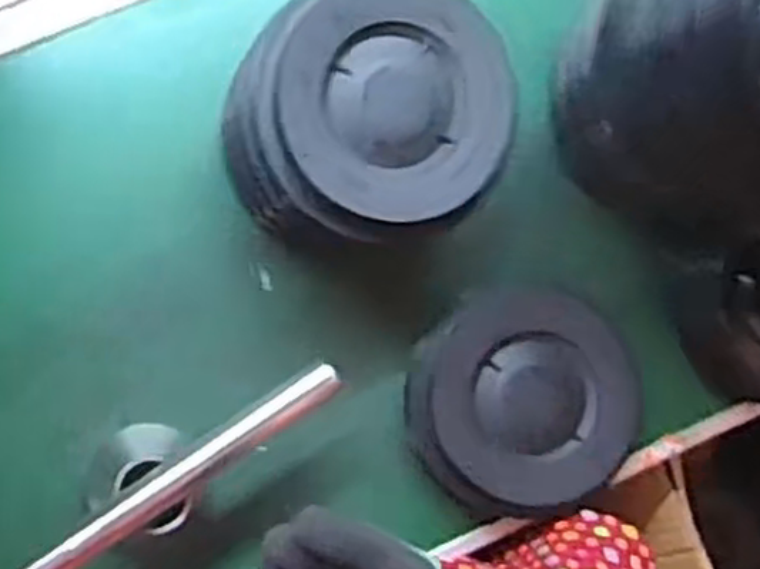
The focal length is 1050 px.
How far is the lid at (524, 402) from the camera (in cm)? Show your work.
Endpoints: (404, 402), (643, 402)
Real size ≈ 12.5 cm
Size in pixels = 643 - 404 = 239 px
Distance from the camera = focal length · real size / size in pixels = 1050 · 12.5 / 239 = 54.9 cm
